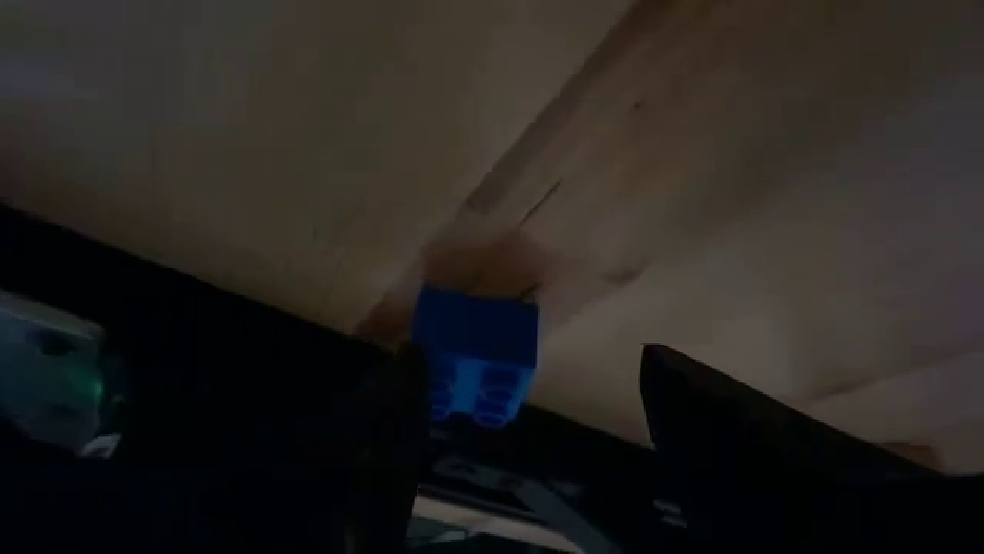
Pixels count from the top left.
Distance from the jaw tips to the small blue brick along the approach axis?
1.8 centimeters
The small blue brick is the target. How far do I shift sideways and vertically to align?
left: 1.6 centimeters, up: 0.1 centimeters
